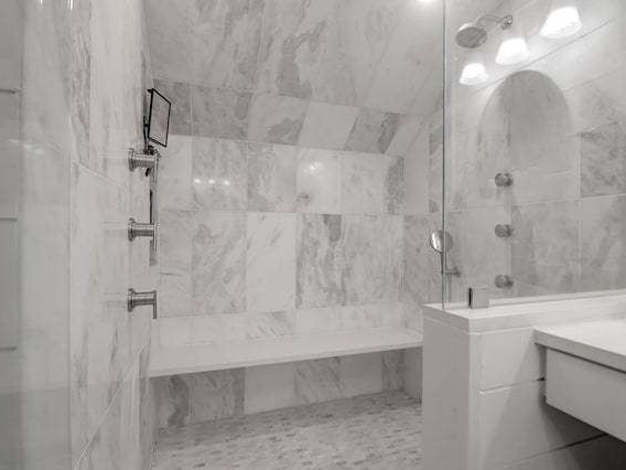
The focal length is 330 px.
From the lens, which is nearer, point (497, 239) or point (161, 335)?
point (497, 239)

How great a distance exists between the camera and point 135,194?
126 cm

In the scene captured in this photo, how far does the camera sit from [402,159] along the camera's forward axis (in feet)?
8.07

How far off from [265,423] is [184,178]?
1.59 metres

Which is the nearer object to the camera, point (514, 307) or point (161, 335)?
point (514, 307)

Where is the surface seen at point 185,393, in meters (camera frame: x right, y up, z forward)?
(-0.78, -0.98, 2.05)

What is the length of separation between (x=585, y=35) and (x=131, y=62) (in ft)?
5.34

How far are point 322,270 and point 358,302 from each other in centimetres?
37

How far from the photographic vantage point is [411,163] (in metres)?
2.38

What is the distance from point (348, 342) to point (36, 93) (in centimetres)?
198

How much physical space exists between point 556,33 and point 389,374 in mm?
2235

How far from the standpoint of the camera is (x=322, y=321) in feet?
7.53

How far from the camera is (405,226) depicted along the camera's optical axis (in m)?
2.44

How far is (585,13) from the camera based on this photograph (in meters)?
1.13

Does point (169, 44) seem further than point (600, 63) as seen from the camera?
Yes

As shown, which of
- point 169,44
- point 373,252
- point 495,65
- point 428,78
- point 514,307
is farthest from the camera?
point 373,252

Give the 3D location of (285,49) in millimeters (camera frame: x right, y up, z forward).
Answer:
(-139, 980, 1728)

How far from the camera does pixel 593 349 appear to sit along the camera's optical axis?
0.71 m

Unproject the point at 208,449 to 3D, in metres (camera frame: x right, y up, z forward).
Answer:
(-0.56, -1.16, 1.80)

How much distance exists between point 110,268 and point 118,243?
4.6 inches

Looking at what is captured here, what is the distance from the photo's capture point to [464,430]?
82cm

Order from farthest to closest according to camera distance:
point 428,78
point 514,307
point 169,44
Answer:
1. point 428,78
2. point 169,44
3. point 514,307

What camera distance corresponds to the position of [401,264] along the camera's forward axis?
244cm
